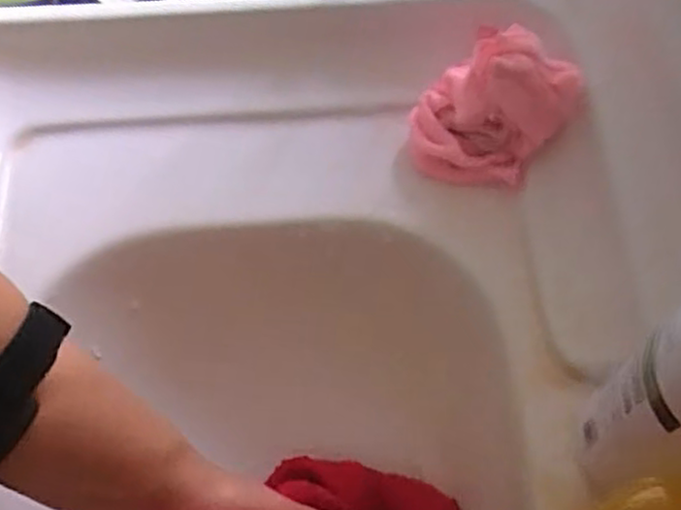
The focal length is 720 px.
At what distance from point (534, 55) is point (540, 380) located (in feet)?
0.61

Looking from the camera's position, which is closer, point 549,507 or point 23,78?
point 549,507

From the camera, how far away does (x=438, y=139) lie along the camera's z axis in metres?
0.45

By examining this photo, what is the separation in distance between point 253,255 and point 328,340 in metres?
0.07

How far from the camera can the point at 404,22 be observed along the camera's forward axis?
1.481ft

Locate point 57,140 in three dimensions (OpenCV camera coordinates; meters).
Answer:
(-0.180, -0.073, 0.460)

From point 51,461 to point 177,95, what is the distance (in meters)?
0.24

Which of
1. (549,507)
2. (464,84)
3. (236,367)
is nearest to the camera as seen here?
(549,507)

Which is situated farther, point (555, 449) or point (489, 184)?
point (489, 184)

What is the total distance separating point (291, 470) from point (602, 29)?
330mm

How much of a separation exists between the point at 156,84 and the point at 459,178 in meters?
0.20

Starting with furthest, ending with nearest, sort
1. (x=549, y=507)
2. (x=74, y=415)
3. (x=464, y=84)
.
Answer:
(x=464, y=84)
(x=549, y=507)
(x=74, y=415)

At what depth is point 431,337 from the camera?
46.2 centimetres

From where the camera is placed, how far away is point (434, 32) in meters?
0.45

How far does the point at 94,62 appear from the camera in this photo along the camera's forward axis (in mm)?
453

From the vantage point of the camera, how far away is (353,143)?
465mm

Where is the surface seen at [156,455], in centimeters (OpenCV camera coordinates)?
(-8.4, 9.1, 32.9)

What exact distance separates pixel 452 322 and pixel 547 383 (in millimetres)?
74

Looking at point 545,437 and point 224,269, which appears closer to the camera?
point 545,437

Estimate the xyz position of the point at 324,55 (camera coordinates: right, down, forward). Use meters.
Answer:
(-0.010, -0.127, 0.461)

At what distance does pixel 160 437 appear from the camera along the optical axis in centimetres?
33.2

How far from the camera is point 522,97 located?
415mm

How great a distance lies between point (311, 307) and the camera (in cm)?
46.6
